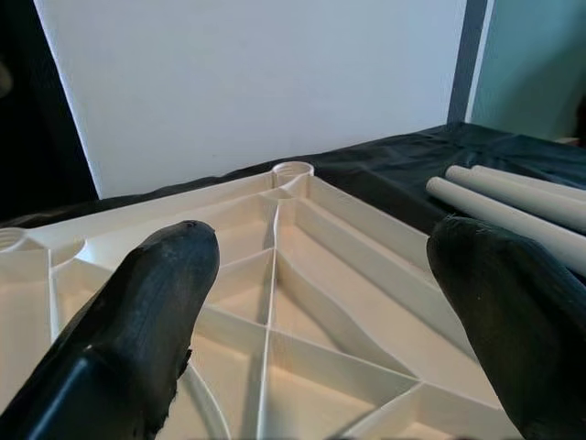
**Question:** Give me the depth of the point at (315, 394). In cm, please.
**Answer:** 21.1 cm

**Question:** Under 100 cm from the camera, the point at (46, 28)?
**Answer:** yes

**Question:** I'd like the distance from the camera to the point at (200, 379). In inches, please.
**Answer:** 8.8 in

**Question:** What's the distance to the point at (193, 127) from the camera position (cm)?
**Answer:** 59.8 cm

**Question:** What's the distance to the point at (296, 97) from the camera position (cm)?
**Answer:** 67.4 cm

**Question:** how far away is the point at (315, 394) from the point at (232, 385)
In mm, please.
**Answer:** 50 mm

